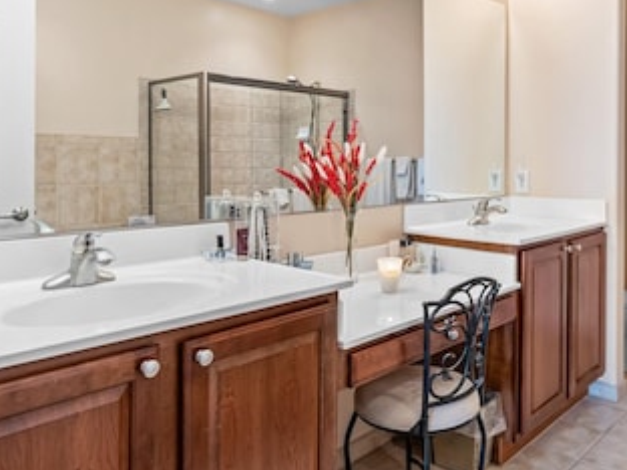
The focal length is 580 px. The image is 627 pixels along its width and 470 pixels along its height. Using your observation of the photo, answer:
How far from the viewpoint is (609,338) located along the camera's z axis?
9.26 ft

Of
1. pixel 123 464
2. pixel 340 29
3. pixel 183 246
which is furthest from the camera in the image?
pixel 340 29

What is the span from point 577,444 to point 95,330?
6.99 ft

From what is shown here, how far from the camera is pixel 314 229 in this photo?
219 cm

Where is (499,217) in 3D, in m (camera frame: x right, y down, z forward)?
(1.01, -0.09, 3.00)

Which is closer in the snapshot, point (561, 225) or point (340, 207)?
point (340, 207)

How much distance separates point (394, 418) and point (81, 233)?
3.36ft

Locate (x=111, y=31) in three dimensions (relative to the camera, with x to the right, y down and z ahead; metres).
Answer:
(-0.55, -0.58, 1.68)

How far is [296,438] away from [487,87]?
7.27ft

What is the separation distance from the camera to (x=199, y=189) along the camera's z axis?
1.88 metres

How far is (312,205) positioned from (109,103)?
2.63 ft

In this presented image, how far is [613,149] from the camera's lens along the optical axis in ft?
8.89

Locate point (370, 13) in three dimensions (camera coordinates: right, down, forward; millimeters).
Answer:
(246, -928, 2333)

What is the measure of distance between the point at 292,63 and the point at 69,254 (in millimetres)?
993

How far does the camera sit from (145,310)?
160 centimetres

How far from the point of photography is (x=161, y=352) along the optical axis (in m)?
1.22

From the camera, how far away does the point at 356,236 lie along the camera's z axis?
93.4 inches

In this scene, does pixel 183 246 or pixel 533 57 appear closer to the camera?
pixel 183 246

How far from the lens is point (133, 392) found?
1.19 metres

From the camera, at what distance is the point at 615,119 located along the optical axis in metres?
2.69

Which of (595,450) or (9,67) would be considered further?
(595,450)

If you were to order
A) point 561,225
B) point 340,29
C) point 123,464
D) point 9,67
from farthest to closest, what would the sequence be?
point 561,225 → point 340,29 → point 9,67 → point 123,464

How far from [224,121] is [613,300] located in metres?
2.17
